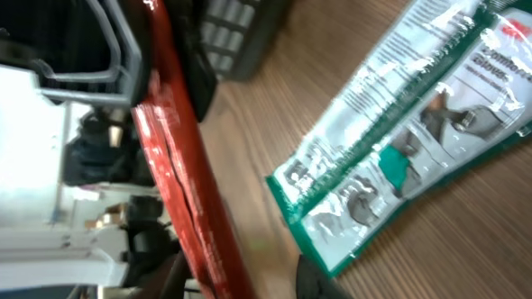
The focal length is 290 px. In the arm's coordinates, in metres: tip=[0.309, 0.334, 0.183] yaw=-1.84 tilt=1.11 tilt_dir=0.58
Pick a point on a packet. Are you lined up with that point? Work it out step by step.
Packet: pixel (426, 112)
Where the gripper would land if it went straight down: (475, 245)
Gap right in the picture ≈ -0.012 m
Gap up in the picture ≈ 0.097 m
Picture right, in the arm's axes = (cos(yaw), sin(yaw)) = (cos(-1.84), sin(-1.84)) = (-0.266, -0.964)
Picture up, in the arm's axes = (-sin(yaw), cos(yaw)) = (0.964, -0.266)
Move = gap right × picture right + gap up × picture up = -0.012 × (-0.266, -0.964) + 0.097 × (0.964, -0.266) = (0.097, -0.014) m
Goal = tip + move = (0.309, 0.334) + (0.097, -0.014) = (0.406, 0.320) m
Length of the move = √(0.097² + (-0.014)²) = 0.098 m
Lined up (within 0.02 m)? 0.098 ≥ 0.02, so no
